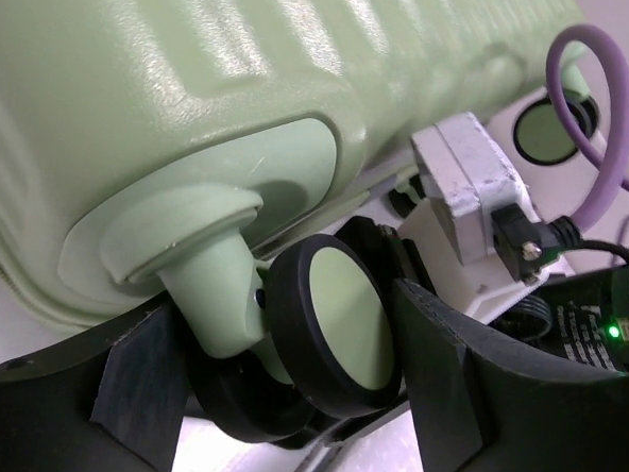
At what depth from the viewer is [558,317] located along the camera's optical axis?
0.186 m

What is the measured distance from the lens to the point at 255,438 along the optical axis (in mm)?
121

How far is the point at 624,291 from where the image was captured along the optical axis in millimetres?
170

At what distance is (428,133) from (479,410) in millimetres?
108

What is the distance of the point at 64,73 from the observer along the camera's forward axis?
94mm

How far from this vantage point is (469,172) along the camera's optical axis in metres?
0.140

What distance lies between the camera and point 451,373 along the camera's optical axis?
0.293 feet

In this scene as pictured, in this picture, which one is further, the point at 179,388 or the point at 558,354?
the point at 558,354

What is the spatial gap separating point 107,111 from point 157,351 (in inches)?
2.34

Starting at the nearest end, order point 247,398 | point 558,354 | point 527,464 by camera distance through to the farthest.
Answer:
point 527,464 < point 247,398 < point 558,354

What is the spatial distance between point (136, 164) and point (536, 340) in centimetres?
18.4

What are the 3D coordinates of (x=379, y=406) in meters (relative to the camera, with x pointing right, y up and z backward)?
(0.019, -0.048, -0.117)

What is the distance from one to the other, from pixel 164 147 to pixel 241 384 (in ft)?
0.228

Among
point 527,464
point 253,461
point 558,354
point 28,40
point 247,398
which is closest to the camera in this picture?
point 527,464

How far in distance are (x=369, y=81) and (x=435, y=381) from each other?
0.102 metres

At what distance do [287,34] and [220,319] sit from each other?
0.088 meters

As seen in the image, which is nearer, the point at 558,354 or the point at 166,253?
the point at 166,253

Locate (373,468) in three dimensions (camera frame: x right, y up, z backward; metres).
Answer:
(0.053, -0.209, -0.370)

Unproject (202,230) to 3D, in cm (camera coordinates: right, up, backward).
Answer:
(-2.8, 0.1, -10.2)

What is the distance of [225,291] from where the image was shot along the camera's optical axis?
0.110m

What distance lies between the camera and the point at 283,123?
0.118 m

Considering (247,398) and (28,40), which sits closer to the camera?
(28,40)

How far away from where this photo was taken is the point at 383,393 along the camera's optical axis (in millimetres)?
120
